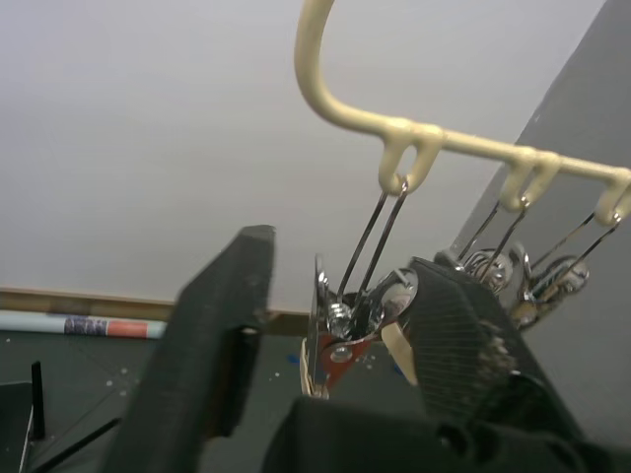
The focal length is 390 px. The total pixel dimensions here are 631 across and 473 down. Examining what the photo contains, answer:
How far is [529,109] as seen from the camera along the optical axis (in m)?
0.82

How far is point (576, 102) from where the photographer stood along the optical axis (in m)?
0.72

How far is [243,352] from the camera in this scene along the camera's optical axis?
0.07 metres

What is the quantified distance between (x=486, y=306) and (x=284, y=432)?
4.8 centimetres

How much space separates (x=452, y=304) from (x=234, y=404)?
1.89 inches

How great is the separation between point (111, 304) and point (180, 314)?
96.7 cm

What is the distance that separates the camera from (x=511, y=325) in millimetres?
73

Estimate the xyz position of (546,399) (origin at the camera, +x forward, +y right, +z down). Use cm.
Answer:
(6.1, 3.7, 2.6)

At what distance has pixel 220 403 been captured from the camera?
7.0 centimetres

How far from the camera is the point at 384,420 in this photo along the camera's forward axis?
0.153 feet

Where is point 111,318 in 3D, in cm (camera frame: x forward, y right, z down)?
(93.7, -48.9, 19.6)

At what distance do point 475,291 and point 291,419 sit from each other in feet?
0.17

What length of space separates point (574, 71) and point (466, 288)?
2.811 feet

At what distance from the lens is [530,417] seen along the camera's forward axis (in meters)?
0.06

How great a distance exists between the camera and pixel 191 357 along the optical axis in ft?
0.22

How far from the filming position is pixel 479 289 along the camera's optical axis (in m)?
0.08

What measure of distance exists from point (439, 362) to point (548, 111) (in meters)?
0.88

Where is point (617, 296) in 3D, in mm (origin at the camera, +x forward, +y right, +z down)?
(615, 490, 93)
